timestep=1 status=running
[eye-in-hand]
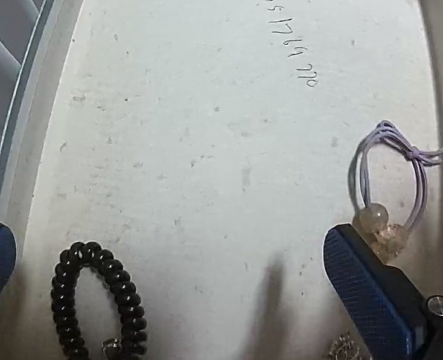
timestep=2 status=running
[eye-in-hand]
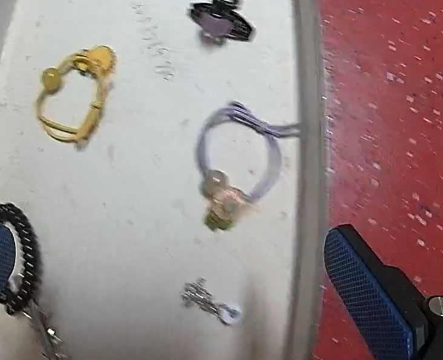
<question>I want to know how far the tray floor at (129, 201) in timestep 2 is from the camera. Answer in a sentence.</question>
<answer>The tray floor at (129, 201) in timestep 2 appears at a camera distance of 0.203 m.</answer>
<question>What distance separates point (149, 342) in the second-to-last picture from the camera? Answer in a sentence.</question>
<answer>Looking through the camera, point (149, 342) in the second-to-last picture is about 0.147 m away.</answer>
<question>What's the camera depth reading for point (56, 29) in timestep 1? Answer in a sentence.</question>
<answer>The distance from the camera to point (56, 29) in timestep 1 is 0.147 m.</answer>
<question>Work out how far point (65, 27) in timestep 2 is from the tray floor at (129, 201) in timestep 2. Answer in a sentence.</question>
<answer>The 3D distance between point (65, 27) in timestep 2 and the tray floor at (129, 201) in timestep 2 comes to 0.124 m.</answer>
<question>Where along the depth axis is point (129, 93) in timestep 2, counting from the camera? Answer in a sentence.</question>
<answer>The range from the camera to point (129, 93) in timestep 2 is 0.211 m.</answer>
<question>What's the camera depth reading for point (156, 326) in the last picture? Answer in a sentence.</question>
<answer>The z-distance from the camera to point (156, 326) in the last picture is 0.195 m.</answer>
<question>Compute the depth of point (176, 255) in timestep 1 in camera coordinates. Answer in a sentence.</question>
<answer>From where the picture was taken, point (176, 255) in timestep 1 is about 0.154 m away.</answer>
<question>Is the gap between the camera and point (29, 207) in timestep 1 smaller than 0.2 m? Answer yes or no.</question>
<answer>Yes</answer>
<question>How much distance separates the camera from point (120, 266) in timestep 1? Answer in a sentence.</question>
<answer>Along the camera's viewing axis, point (120, 266) in timestep 1 is 0.145 m out.</answer>
